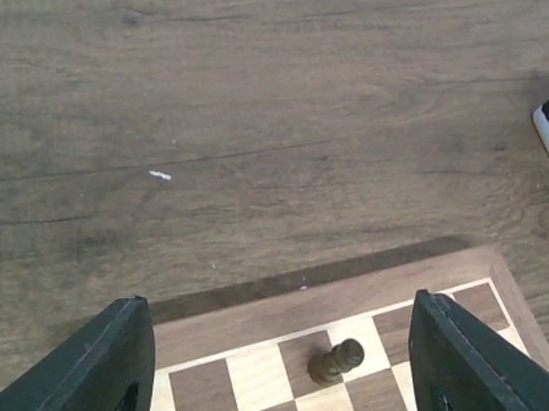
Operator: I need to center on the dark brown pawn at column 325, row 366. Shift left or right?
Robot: Right.
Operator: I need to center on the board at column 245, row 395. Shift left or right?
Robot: Left.
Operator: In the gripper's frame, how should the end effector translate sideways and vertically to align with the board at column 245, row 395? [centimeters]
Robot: Left by 1.8 cm, down by 16.5 cm.
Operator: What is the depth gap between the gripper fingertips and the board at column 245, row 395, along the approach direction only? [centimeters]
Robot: 11.7 cm.
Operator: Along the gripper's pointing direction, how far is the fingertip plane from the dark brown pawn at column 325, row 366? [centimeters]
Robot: 12.4 cm.
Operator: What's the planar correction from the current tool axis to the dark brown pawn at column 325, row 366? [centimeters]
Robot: Right by 2.3 cm, down by 15.1 cm.
